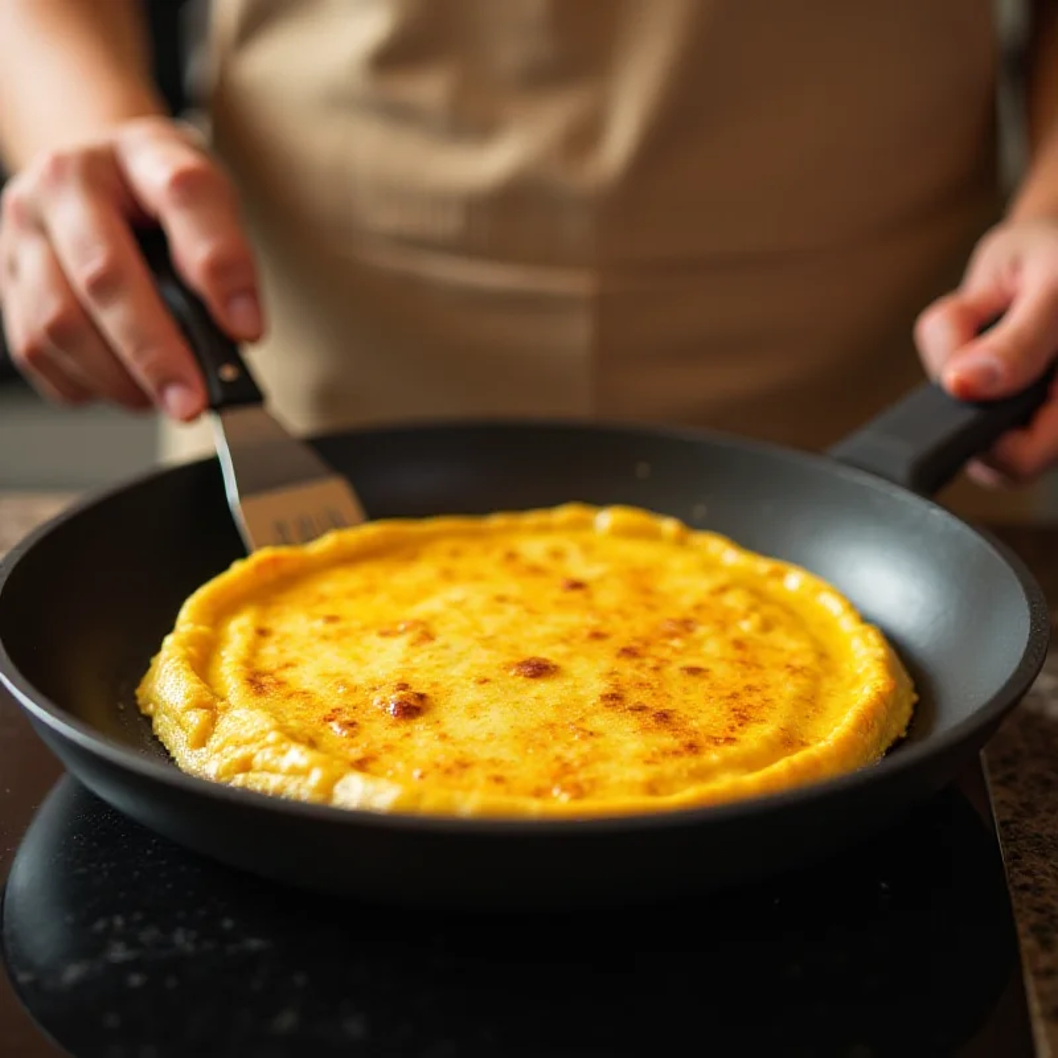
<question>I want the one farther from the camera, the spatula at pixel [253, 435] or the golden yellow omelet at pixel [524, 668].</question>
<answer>the spatula</answer>
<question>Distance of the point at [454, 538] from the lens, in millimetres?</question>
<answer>692 mm</answer>
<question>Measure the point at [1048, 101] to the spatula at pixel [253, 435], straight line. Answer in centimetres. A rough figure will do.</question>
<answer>35 cm</answer>
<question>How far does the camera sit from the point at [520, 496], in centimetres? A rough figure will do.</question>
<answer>73 cm</answer>
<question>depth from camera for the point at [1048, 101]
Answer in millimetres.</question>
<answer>825 mm</answer>
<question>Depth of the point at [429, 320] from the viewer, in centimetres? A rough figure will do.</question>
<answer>80 cm</answer>
